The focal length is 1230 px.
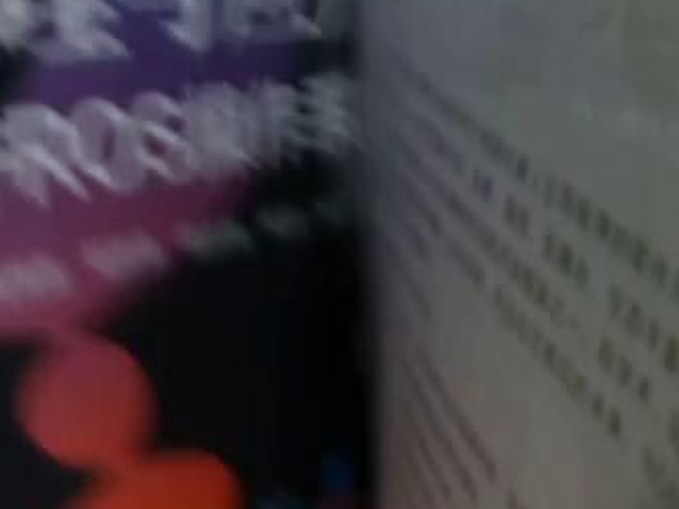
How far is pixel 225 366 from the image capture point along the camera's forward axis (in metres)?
0.200

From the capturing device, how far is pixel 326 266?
21.3 cm

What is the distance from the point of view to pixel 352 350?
0.220 m

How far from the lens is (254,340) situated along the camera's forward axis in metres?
0.204

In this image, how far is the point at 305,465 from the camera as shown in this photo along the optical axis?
0.216 meters

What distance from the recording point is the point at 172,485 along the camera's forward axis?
0.641ft

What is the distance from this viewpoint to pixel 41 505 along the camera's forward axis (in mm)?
178

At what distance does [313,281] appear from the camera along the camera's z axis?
211mm

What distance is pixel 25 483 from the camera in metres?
0.176
